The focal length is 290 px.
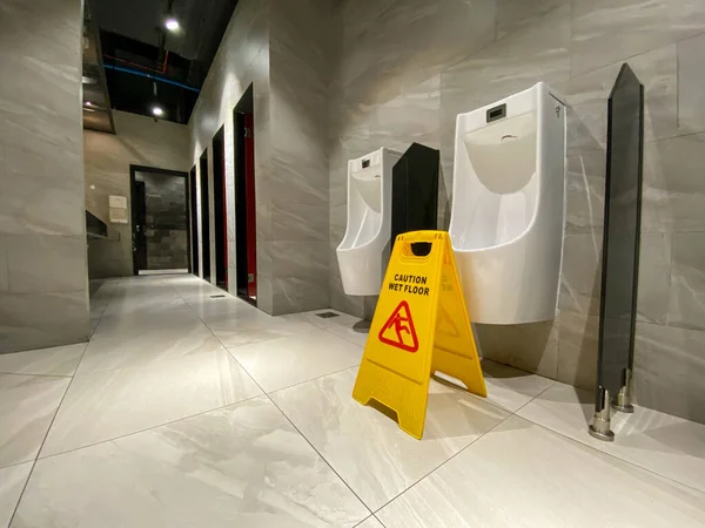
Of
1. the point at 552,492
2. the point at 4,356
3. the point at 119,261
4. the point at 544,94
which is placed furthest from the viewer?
the point at 119,261

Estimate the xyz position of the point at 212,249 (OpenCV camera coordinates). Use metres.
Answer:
(-2.25, -0.24, 4.62)

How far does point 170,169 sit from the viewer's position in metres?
5.96

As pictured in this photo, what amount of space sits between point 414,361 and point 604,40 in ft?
5.13

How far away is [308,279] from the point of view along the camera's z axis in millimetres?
2766

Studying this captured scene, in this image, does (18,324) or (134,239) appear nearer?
(18,324)

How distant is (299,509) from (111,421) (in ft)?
2.64

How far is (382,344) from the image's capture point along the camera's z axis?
3.80 ft

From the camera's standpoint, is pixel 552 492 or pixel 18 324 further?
pixel 18 324

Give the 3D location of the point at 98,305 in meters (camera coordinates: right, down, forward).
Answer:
(-2.65, 0.43, 3.00)

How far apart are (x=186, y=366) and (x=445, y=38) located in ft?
8.00

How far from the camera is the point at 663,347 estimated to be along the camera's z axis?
109cm

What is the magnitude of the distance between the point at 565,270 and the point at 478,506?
1105 mm

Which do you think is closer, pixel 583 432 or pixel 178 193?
pixel 583 432

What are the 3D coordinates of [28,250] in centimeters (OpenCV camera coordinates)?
(-194, -8, 173)

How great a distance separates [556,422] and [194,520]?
1.15m

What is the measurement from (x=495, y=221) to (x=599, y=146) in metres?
0.50

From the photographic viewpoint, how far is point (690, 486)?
0.74m

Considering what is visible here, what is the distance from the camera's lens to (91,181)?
5.30 m

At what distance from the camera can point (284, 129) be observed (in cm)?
258

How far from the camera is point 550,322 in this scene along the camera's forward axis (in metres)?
1.40

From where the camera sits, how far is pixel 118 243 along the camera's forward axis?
554 centimetres

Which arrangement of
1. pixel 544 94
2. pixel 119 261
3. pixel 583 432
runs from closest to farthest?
1. pixel 583 432
2. pixel 544 94
3. pixel 119 261
